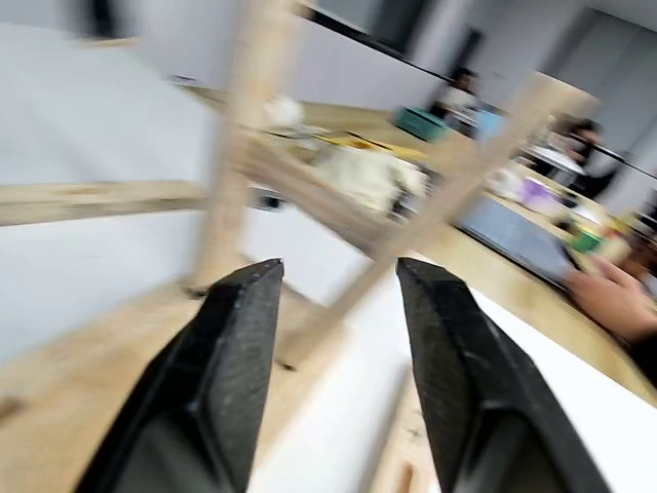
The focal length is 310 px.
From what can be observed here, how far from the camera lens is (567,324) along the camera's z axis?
500 mm

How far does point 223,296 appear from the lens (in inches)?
2.77

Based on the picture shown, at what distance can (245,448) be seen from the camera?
2.73 inches

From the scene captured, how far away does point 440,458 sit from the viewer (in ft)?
0.22

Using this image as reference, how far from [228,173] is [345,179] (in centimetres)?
30.3

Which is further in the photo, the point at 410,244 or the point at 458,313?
the point at 410,244

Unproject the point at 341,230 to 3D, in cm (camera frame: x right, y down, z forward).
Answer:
(0.4, -1.6, 18.1)

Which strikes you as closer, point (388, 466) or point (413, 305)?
point (413, 305)

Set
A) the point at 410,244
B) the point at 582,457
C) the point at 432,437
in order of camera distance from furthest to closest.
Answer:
the point at 410,244
the point at 432,437
the point at 582,457

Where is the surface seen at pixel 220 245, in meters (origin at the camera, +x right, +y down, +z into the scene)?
(-0.084, -0.009, 0.231)

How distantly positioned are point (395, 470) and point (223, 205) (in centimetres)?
20.6

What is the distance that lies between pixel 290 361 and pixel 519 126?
0.651 ft

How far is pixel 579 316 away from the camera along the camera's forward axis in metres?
0.54

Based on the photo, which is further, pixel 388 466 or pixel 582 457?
pixel 388 466

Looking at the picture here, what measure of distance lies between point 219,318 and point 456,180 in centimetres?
12.0

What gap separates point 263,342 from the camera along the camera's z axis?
80mm

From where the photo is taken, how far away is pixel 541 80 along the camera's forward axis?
0.12 m

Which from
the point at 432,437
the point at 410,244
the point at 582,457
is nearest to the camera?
the point at 582,457

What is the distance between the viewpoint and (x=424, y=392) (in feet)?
0.24

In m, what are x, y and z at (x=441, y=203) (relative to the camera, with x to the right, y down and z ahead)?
(0.051, -0.026, 0.148)

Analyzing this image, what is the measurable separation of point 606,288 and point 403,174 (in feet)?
1.29

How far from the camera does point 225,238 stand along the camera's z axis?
0.23 m

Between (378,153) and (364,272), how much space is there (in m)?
0.37
